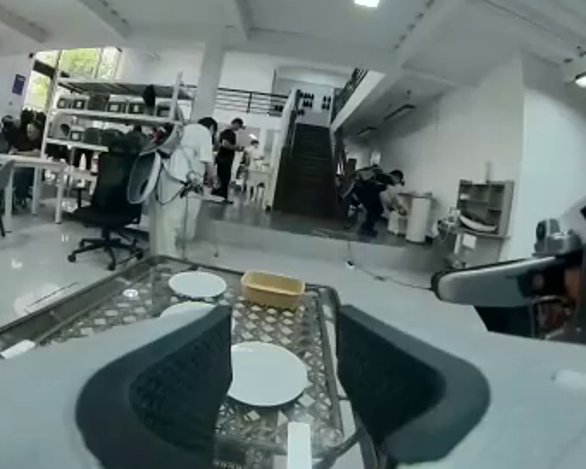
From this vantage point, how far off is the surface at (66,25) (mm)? 2227 millimetres
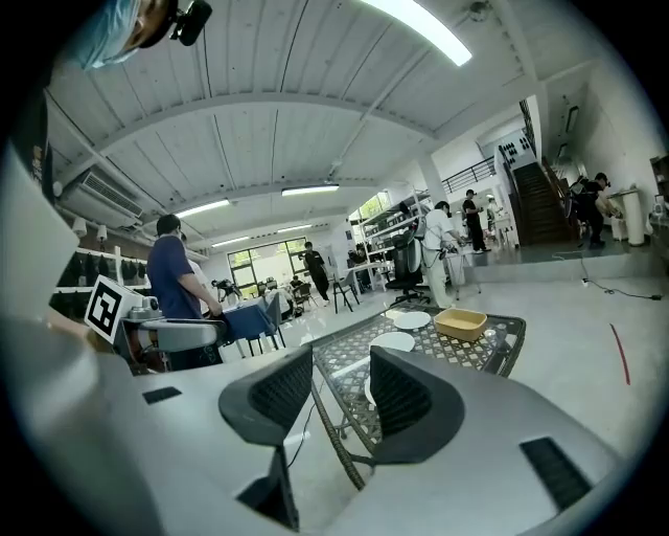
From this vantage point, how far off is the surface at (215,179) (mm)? 2077 millimetres
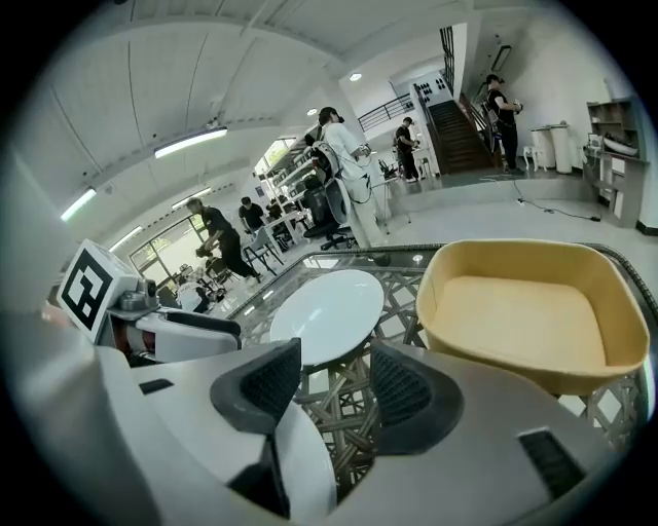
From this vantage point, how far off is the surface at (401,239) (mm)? 1732 millimetres
